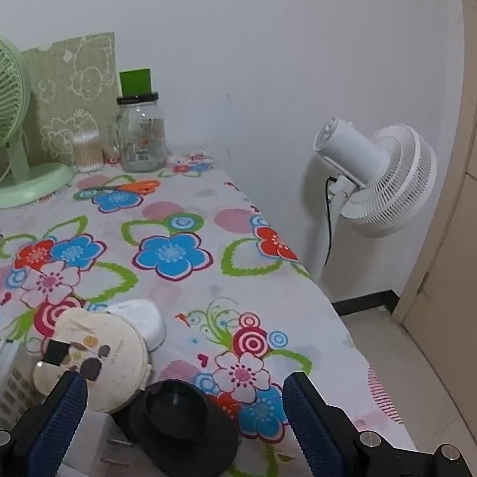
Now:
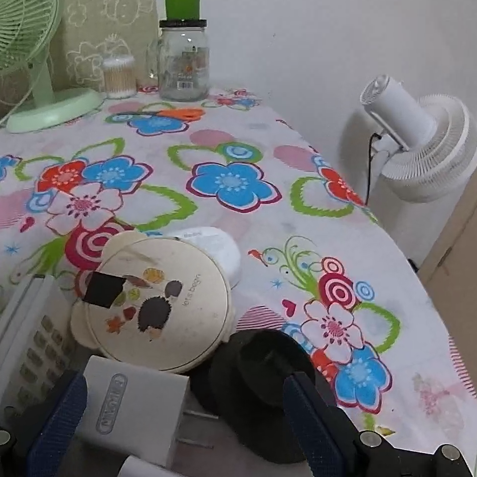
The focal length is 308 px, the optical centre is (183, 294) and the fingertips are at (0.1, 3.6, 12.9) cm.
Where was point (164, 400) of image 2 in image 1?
[90, 430]
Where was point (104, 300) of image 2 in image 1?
[56, 360]
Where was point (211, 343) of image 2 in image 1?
[130, 391]
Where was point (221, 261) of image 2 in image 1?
[142, 329]
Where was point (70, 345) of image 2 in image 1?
[34, 390]
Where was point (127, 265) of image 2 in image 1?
[72, 334]
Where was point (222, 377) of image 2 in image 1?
[138, 416]
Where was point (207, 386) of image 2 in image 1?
[128, 422]
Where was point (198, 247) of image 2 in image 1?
[124, 319]
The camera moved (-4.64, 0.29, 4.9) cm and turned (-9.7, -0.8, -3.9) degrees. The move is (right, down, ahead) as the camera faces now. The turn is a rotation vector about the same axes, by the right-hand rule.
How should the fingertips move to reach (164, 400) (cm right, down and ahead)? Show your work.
In image 1: (90, 430)
Lens distortion: too large to triangulate
Depth ≈ 11.7 cm
Right of the camera ≈ -0.8 cm
Down from the camera ≈ 4.2 cm
Offset = (right, down, depth) - fingertips = (-0.8, 4.2, 11.7) - (0.1, 3.6, 12.9) = (-0.9, 0.6, -1.2) cm
Between the fingers? yes
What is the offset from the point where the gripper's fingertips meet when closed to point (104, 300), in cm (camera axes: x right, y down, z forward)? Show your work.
In image 1: (56, 360)
Lens distortion: too large to triangulate
Depth ≈ 15.2 cm
Right of the camera = (x - centre x) * depth / focal length = (104 - 183) * 15.2 / 308 = -3.9 cm
Down from the camera = (y - centre y) * depth / focal length = (300 - 294) * 15.2 / 308 = 0.3 cm
Offset = (right, down, depth) - fingertips = (-3.9, 0.3, 15.2) - (0.1, 3.6, 12.9) = (-4.0, -3.3, 2.3) cm
Between the fingers? no
